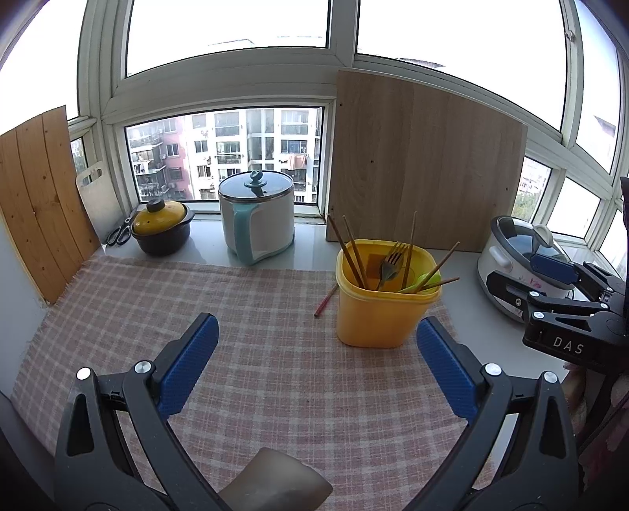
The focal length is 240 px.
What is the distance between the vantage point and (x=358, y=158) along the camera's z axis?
0.508 m

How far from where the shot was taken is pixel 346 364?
13.35 inches

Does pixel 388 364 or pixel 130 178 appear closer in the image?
pixel 388 364

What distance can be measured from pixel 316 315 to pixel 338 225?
0.816 feet

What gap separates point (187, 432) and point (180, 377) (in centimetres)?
28.0

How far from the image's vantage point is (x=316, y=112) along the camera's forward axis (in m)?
0.552

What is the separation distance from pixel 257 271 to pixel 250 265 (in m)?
0.024

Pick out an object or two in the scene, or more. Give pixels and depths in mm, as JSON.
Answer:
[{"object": "checked cloth", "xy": [203, 306], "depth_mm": 408}, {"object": "yellow tub", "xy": [383, 315], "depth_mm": 299}, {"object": "large wooden board", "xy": [425, 157], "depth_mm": 496}, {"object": "fork", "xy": [389, 263], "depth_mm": 370}, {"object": "green utensil", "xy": [433, 280], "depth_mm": 299}, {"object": "yellow-lidded black pot", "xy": [161, 228], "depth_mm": 473}]

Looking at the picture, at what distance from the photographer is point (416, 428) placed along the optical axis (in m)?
0.246

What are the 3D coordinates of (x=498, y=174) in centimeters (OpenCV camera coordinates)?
(49.5, -20.0, 49.4)

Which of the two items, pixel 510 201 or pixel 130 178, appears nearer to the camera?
pixel 510 201

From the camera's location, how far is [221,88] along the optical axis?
448mm

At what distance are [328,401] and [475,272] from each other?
494 mm

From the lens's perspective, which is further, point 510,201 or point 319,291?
point 510,201

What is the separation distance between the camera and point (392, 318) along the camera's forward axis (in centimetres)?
30.3

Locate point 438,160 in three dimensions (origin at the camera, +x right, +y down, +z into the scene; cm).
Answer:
(29.3, -20.9, 49.6)

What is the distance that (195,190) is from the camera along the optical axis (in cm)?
67.9

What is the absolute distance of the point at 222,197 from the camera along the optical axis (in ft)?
1.512
